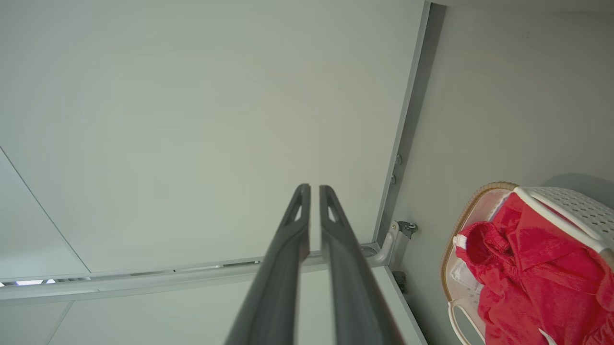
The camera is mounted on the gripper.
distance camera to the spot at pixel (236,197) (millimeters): 823
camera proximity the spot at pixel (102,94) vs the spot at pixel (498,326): spot at pixel (498,326)
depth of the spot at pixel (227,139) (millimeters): 708
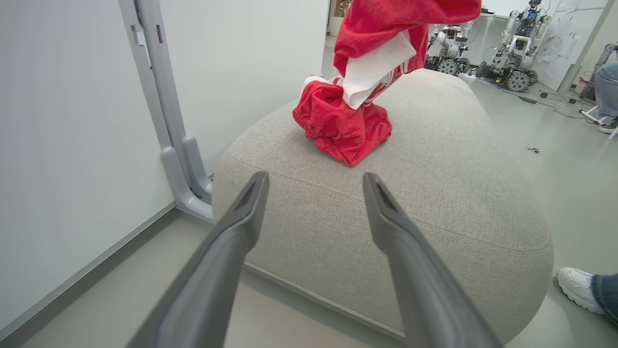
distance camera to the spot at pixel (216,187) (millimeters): 434
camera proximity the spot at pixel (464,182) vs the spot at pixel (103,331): spot at pixel (464,182)
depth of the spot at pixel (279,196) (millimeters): 372
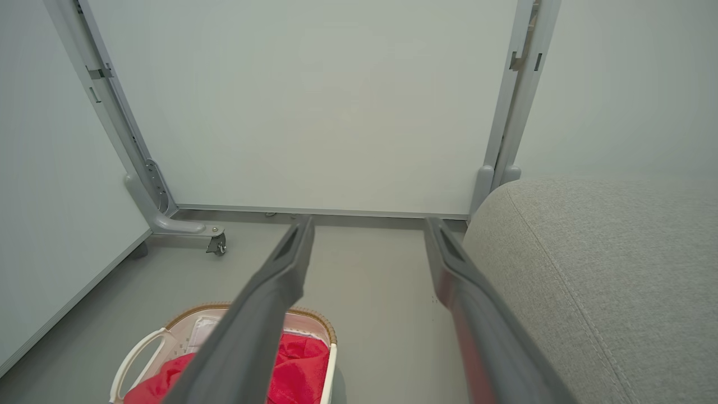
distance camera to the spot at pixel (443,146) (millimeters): 706
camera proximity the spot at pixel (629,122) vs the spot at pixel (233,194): spot at pixel (629,122)
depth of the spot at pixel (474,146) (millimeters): 699
